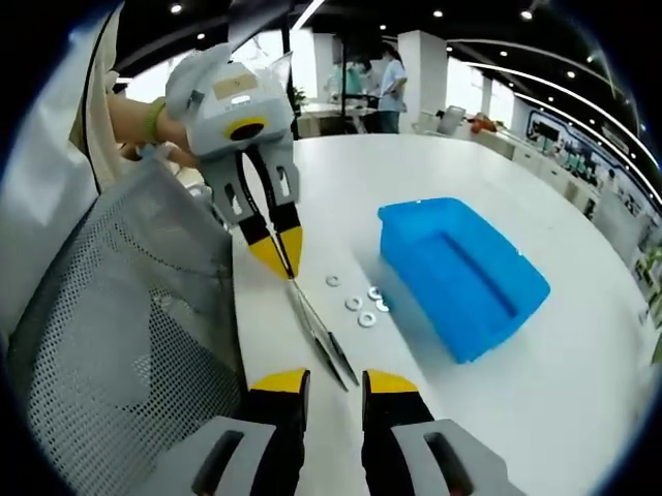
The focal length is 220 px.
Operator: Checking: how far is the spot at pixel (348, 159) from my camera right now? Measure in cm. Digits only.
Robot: 47.4
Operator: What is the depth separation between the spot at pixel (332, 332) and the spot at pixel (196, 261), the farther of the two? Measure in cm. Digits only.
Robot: 3.3
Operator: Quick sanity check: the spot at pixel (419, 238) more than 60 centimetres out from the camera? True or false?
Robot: False
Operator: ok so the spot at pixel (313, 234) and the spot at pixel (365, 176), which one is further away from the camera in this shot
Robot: spot at pixel (365, 176)
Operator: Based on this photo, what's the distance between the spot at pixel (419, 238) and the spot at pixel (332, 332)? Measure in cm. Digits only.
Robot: 15.7
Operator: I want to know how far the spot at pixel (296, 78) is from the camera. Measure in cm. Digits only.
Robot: 283.8
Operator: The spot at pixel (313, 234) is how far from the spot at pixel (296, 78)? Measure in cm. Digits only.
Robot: 426.6
